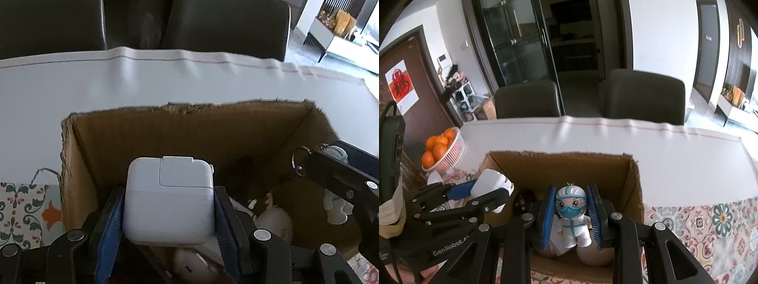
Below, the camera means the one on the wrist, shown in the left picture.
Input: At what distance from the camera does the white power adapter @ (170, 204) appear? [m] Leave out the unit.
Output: 0.103
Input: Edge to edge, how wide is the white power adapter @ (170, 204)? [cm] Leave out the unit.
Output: 4.3
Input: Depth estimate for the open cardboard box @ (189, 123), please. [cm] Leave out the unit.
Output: 18.5
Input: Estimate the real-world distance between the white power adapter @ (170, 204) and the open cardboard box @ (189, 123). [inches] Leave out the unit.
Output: 3.7
